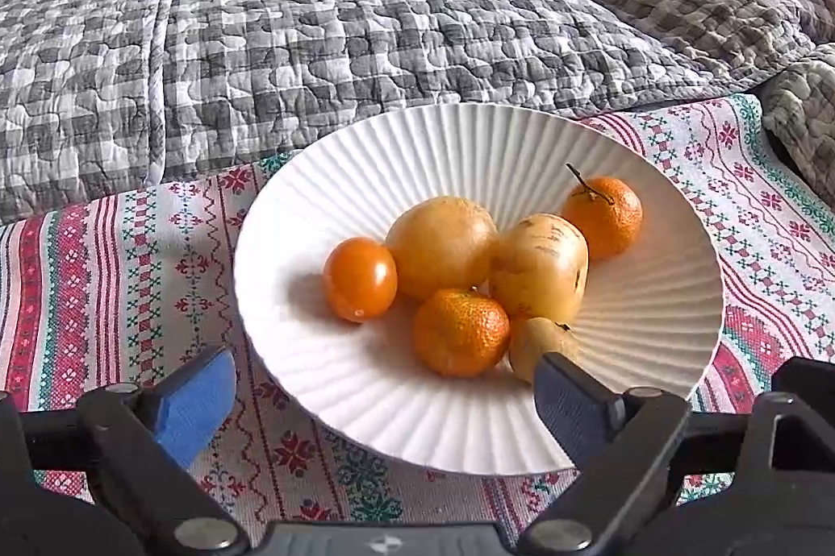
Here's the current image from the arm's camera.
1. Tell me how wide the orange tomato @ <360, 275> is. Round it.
3 cm
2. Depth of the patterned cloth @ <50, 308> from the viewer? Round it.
28 cm
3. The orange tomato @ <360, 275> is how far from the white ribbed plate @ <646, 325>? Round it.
12 cm
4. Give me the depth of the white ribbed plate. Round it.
24 cm
